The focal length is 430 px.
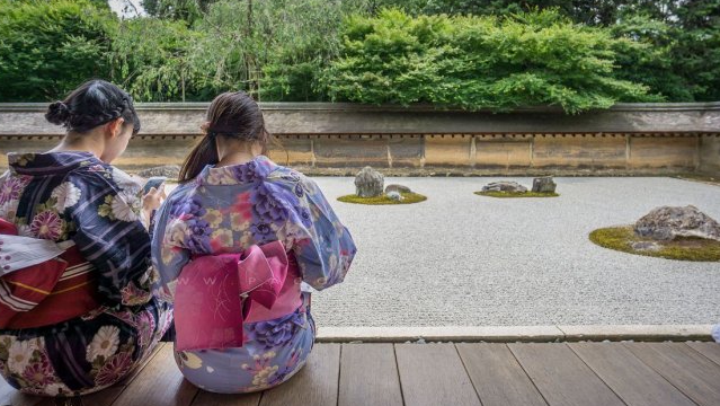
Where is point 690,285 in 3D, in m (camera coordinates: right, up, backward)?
(2.55, -0.64, -3.35)

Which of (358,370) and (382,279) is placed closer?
(358,370)

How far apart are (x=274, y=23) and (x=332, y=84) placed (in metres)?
2.18

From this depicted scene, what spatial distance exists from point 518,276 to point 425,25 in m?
10.4

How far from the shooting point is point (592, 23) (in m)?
16.4

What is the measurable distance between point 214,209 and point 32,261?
520mm

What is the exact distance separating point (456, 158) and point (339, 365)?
416 inches

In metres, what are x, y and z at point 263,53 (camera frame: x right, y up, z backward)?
(-2.73, 4.20, -12.27)

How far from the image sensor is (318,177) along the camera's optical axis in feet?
36.8

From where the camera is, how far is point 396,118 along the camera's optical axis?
12002 millimetres

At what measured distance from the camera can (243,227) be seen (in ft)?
4.54

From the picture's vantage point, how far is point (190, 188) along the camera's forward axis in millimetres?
1414

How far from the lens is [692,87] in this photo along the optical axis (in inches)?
582

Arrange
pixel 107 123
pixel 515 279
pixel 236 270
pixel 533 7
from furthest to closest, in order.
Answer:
pixel 533 7 → pixel 515 279 → pixel 107 123 → pixel 236 270

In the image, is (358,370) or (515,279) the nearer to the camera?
(358,370)

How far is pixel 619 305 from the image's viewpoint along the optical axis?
297 cm

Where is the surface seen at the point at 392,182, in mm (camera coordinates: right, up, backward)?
(770, 490, -10259)

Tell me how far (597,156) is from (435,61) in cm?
509

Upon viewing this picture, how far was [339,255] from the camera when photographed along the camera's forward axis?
5.06 feet

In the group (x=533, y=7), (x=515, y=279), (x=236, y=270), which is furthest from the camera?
(x=533, y=7)

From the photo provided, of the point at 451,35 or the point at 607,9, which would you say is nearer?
the point at 451,35

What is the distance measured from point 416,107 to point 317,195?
439 inches

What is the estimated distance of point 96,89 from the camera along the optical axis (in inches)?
59.4
